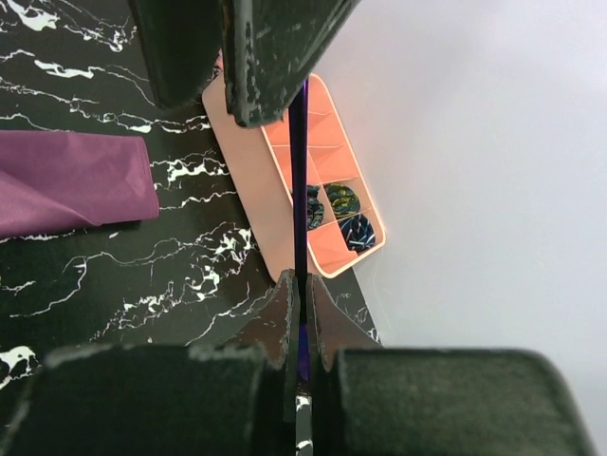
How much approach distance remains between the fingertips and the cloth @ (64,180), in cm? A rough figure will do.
~15 cm
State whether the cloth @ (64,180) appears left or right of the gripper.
left
